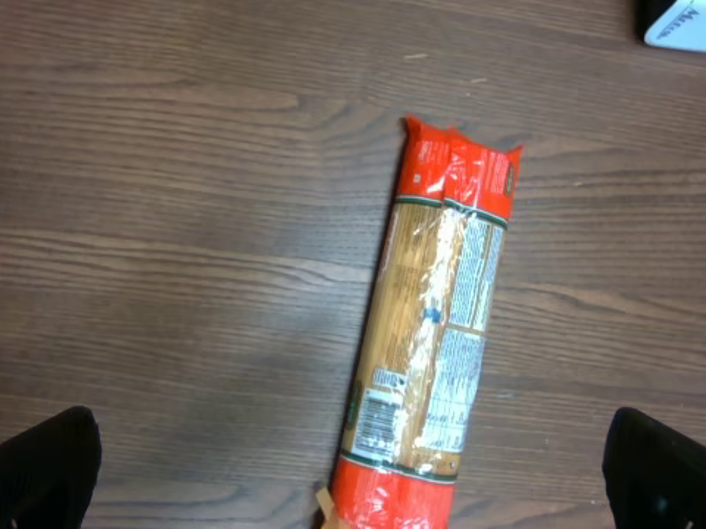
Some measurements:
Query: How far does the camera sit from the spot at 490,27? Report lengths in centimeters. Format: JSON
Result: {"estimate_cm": 38.5}
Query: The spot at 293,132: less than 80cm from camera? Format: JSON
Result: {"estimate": true}
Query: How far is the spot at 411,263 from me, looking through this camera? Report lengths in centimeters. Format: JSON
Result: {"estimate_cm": 32.7}
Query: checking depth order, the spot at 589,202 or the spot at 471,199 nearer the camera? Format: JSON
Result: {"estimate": "spot at 471,199"}
